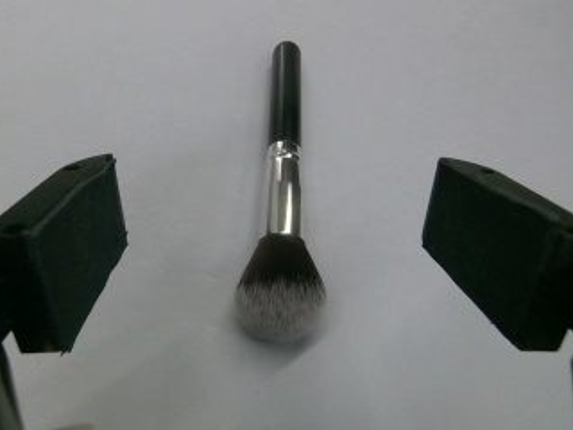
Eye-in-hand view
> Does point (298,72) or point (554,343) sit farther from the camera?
point (298,72)
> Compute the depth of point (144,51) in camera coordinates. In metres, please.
approx. 0.226 meters
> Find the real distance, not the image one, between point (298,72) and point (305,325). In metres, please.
approx. 0.141 meters
